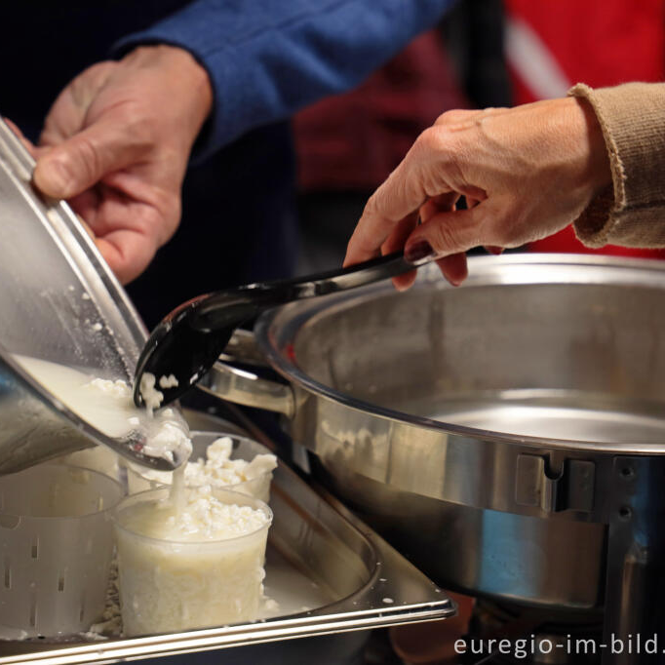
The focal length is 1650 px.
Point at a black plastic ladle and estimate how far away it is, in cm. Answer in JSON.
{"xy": [228, 312], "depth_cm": 97.4}
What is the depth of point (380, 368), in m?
1.164
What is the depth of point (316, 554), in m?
1.006
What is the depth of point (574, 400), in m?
1.170
